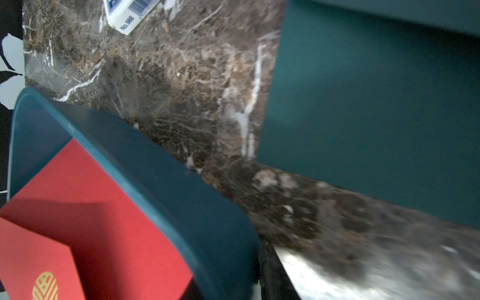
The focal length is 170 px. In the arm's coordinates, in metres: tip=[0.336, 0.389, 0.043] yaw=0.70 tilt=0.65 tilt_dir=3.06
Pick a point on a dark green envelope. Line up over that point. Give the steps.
Dark green envelope: pixel (372, 123)
Going straight down, the gripper lands at: (256, 231)
Gap right in the picture ≈ 0.064 m
Gap up in the picture ≈ 0.067 m
Picture right, in the arm's axes = (cos(yaw), sin(yaw)) = (cos(0.70), sin(0.70)) = (0.765, 0.644)
Picture up, in the arm's axes = (-sin(yaw), cos(yaw)) = (-0.644, 0.765)
Move = gap right × picture right + gap up × picture up = 0.064 × (0.765, 0.644) + 0.067 × (-0.644, 0.765) = (0.006, 0.092) m
Target = tip + move = (0.336, 0.389) + (0.006, 0.092) = (0.342, 0.481) m
Length of the move = √(0.006² + 0.092²) = 0.092 m
Lined up before moving (within 0.02 m)? 0.092 ≥ 0.02, so no
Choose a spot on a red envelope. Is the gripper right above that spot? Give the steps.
Red envelope: pixel (39, 275)
Going straight down, the gripper lands at: (256, 231)
Gap right in the picture ≈ -0.123 m
Gap up in the picture ≈ -0.026 m
Picture right, in the arm's axes = (cos(yaw), sin(yaw)) = (cos(0.70), sin(0.70)) = (0.765, 0.644)
Picture up, in the arm's axes = (-sin(yaw), cos(yaw)) = (-0.644, 0.765)
Move = gap right × picture right + gap up × picture up = -0.123 × (0.765, 0.644) + (-0.026) × (-0.644, 0.765) = (-0.077, -0.099) m
Target = tip + move = (0.336, 0.389) + (-0.077, -0.099) = (0.259, 0.290) m
Length of the move = √((-0.077)² + (-0.099)²) = 0.125 m
Lined up (within 0.02 m)? 0.125 ≥ 0.02, so no
